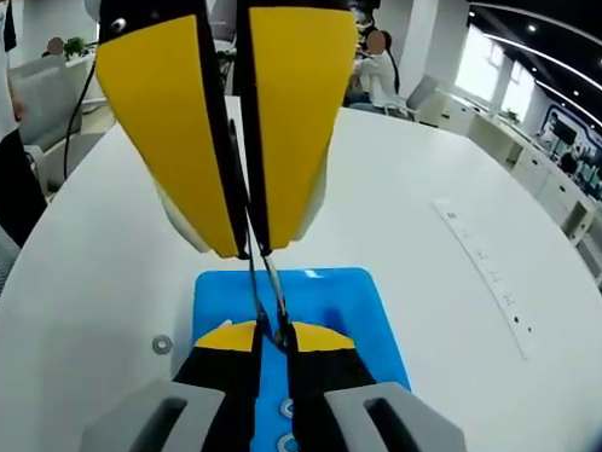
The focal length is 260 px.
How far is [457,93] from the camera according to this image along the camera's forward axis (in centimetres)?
349.4

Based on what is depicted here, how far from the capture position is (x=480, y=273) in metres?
0.28

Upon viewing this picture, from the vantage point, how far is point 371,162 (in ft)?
1.47

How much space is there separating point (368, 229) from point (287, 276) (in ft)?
0.55

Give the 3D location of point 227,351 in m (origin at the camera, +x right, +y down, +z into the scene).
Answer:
(-0.024, 0.044, 0.079)

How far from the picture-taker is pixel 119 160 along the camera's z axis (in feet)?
1.03

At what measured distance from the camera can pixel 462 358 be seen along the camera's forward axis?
7.47 inches

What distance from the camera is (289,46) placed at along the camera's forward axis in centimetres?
3.5

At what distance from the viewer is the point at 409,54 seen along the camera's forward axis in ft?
10.53

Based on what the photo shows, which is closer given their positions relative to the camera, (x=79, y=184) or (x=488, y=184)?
(x=79, y=184)

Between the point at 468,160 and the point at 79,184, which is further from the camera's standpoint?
the point at 468,160

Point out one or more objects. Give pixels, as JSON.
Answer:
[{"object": "tweezers", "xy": [276, 285]}]

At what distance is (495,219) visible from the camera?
39.8 centimetres

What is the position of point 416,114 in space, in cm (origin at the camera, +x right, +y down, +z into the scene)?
(97.3, -89.6, 181.6)

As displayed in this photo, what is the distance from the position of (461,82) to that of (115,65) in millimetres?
5074

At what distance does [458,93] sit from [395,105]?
300.6cm

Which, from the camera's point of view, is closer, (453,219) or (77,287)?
(77,287)

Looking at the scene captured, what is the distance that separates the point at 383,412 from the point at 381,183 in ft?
1.25
